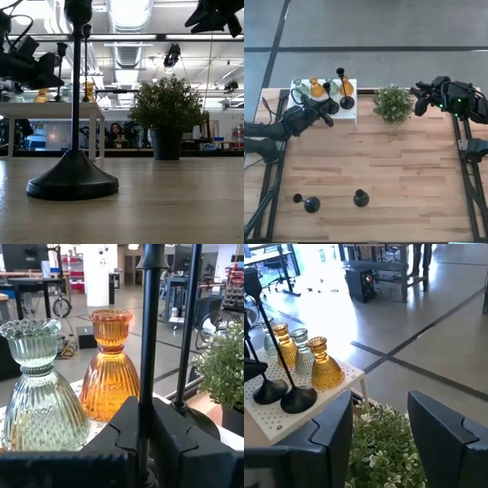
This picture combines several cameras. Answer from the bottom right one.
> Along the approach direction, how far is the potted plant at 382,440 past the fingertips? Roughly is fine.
10cm
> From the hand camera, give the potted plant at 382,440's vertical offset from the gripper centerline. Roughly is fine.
down 11cm
